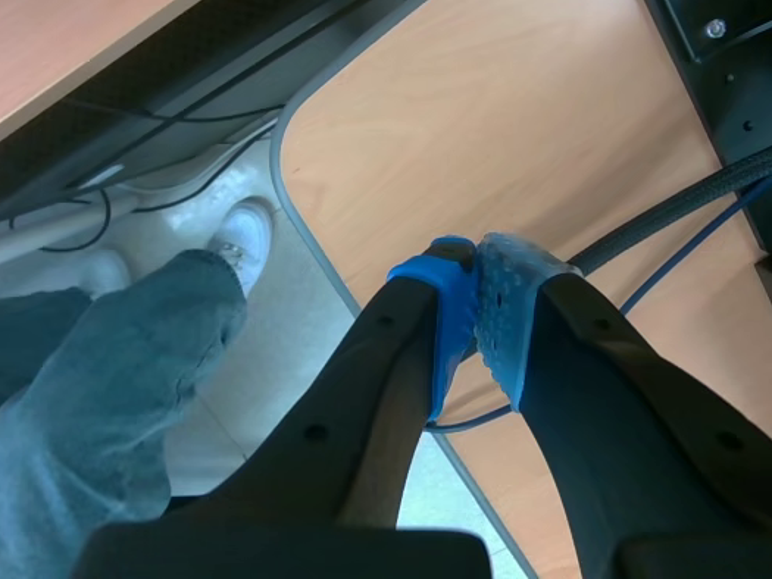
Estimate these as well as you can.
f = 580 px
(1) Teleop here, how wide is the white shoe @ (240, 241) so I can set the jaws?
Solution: 0.101 meters
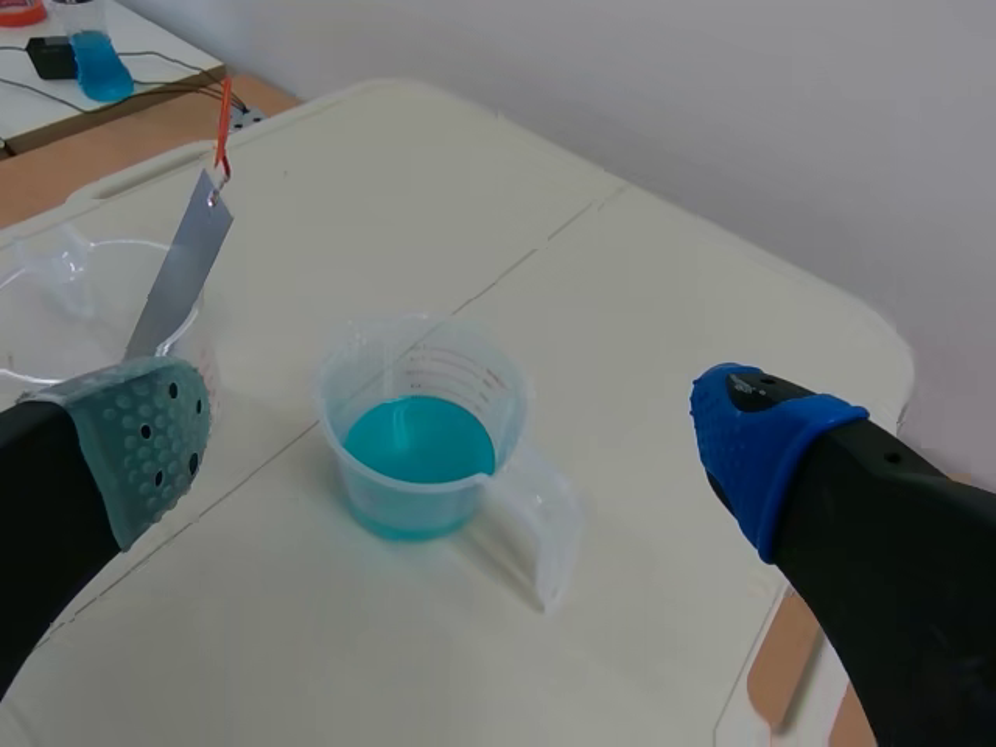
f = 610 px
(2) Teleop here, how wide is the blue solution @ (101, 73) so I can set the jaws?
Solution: 0.061 meters
